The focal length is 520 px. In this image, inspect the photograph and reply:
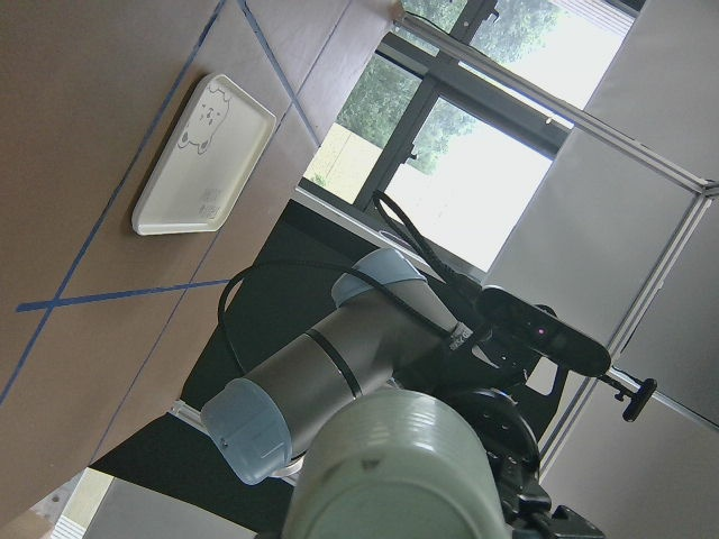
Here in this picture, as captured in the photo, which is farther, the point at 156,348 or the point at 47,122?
the point at 156,348

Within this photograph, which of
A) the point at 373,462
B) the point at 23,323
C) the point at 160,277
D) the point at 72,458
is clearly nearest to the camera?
the point at 373,462

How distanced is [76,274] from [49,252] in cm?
7.4

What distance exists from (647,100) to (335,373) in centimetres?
242.6

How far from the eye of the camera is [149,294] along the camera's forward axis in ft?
2.708

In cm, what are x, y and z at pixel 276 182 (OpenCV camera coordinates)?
(-18.5, -20.0, 116.2)

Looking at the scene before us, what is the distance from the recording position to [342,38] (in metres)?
1.031

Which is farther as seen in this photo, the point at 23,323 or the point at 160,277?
the point at 160,277

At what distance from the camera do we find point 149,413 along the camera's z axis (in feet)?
4.016

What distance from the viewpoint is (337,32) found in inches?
38.57

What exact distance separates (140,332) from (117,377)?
89 millimetres

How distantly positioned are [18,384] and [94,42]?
401mm

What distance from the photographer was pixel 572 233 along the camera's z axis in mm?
2315

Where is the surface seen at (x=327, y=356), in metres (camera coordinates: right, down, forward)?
(-0.029, 0.076, 0.474)

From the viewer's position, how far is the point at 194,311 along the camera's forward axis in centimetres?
110.6

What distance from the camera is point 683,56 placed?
2.300 metres

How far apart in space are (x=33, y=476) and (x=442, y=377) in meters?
0.688

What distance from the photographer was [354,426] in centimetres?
23.8

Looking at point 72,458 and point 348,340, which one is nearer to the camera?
point 348,340

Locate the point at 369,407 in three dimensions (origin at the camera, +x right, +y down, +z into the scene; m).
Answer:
(0.004, 0.065, 0.253)

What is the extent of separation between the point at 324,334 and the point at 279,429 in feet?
0.323

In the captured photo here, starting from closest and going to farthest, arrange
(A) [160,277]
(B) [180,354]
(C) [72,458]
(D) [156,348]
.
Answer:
(A) [160,277], (C) [72,458], (D) [156,348], (B) [180,354]

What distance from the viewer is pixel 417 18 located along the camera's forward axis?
131.2 centimetres
